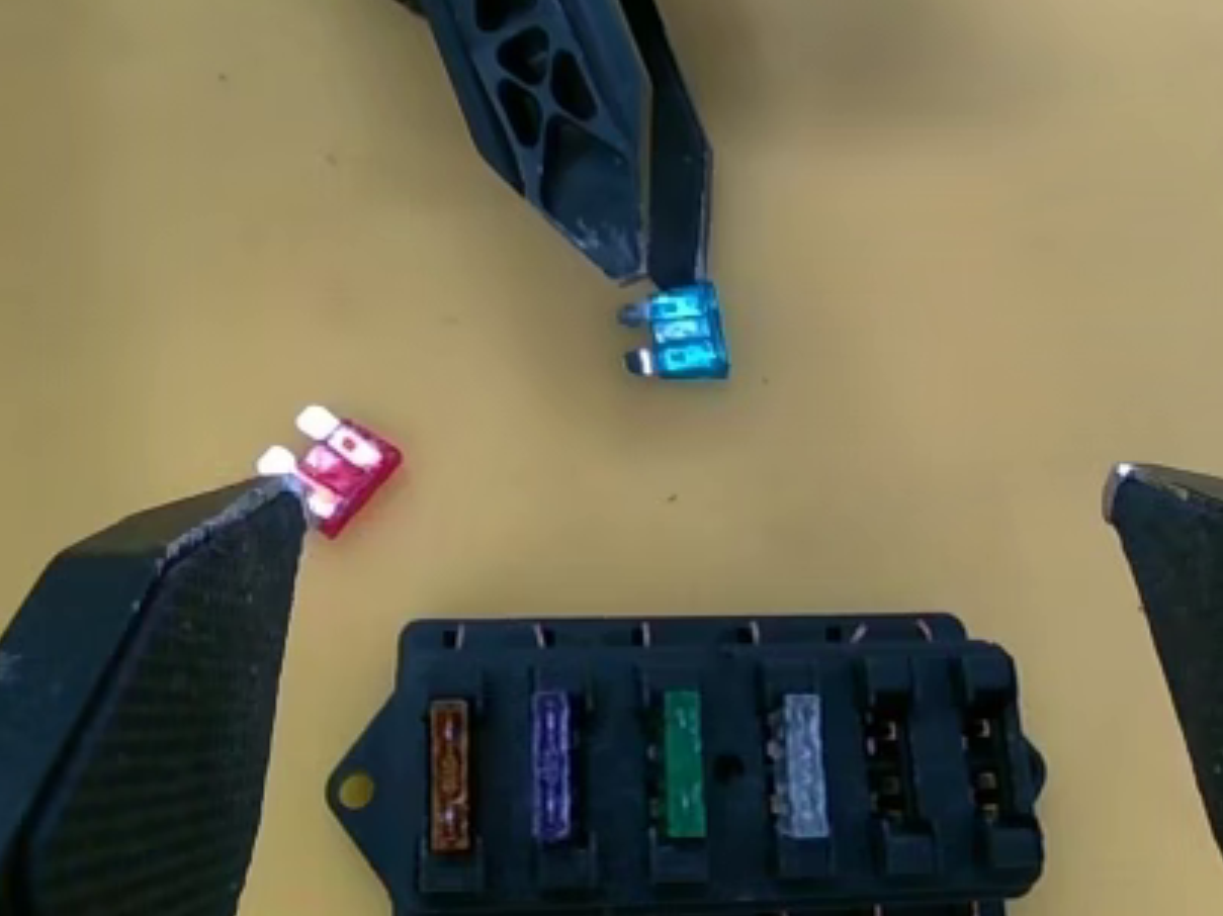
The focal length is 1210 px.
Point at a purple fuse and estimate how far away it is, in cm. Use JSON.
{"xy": [550, 765], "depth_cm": 15.7}
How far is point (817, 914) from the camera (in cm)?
17.5
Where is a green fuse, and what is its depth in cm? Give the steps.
Pixel: (681, 765)
Edges: (684, 690), (684, 838)
Size in pixels = 838 - 690 = 148 px
True size ~ 1.9 cm
Depth = focal length * true size / size in pixels = 1210 * 1.9 / 148 = 15.5 cm
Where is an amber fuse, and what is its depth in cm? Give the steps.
Pixel: (447, 771)
Edges: (450, 699), (450, 853)
Size in pixels = 853 - 699 = 154 px
True size ~ 1.9 cm
Depth = focal length * true size / size in pixels = 1210 * 1.9 / 154 = 14.9 cm
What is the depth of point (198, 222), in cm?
21.8
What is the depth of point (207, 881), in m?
0.080
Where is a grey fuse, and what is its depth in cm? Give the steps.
Pixel: (793, 759)
Edges: (796, 696), (806, 838)
Size in pixels = sqrt((806 - 796)**2 + (838 - 696)**2) = 142 px
True size ~ 1.8 cm
Depth = focal length * true size / size in pixels = 1210 * 1.8 / 142 = 15.3 cm
